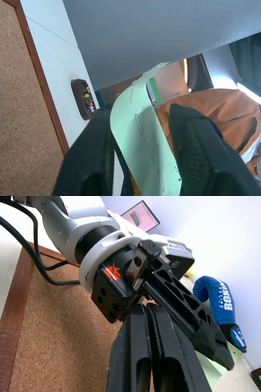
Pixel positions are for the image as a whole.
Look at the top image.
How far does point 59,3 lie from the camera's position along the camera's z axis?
1.750 ft

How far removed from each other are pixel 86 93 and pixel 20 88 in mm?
249

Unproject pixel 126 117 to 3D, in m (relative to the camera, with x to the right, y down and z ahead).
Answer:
(-0.002, 0.009, 0.086)

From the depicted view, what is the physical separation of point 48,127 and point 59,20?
13.36 inches

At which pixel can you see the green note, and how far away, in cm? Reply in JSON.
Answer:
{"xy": [141, 139], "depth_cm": 9.2}

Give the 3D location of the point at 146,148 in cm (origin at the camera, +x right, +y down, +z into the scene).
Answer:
(0.8, 2.4, 9.7)

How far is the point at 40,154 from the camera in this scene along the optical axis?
20.2cm

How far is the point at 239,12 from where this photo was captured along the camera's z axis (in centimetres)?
77.8

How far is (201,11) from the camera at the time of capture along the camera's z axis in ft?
2.46

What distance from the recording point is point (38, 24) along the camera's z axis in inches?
13.21

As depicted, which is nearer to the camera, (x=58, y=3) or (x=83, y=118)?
(x=83, y=118)

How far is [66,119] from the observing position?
321 mm

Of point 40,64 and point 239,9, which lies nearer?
point 40,64

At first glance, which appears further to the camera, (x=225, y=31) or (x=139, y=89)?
(x=225, y=31)

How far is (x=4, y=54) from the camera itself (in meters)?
0.20

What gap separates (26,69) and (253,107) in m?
0.89

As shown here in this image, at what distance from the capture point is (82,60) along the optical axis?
22.99 inches

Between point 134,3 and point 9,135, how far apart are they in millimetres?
647
